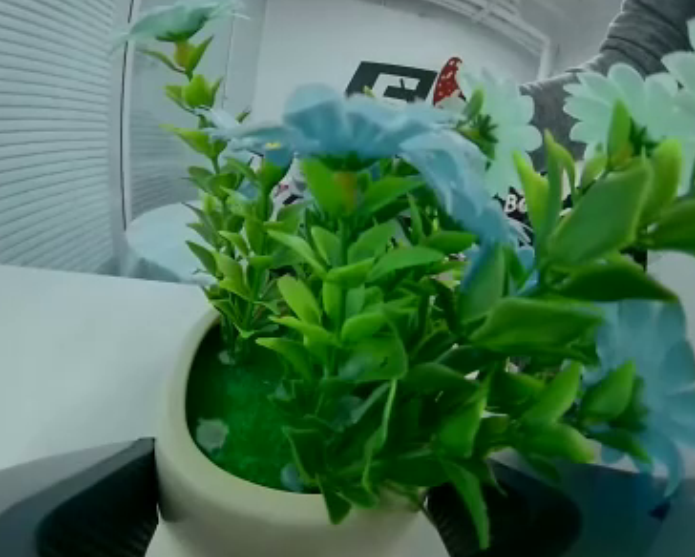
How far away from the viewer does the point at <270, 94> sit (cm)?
Around 240.2 centimeters.
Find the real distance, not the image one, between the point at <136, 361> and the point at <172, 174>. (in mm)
Around 1058 millimeters.
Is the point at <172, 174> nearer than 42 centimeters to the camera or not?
No.
